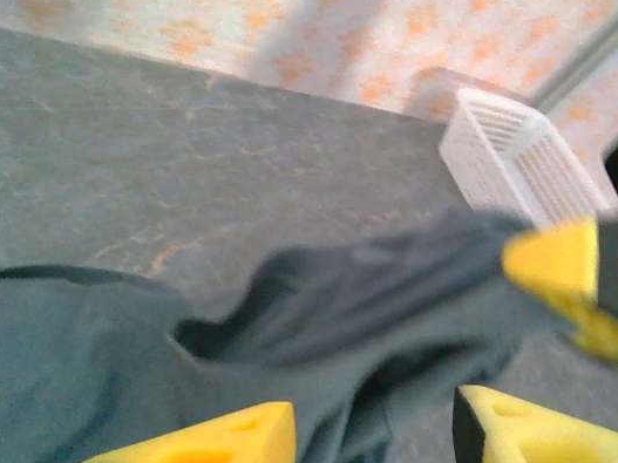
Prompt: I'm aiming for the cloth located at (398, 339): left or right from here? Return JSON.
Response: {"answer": "right"}

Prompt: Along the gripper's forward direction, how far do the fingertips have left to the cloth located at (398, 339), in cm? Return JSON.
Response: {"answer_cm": 8.8}

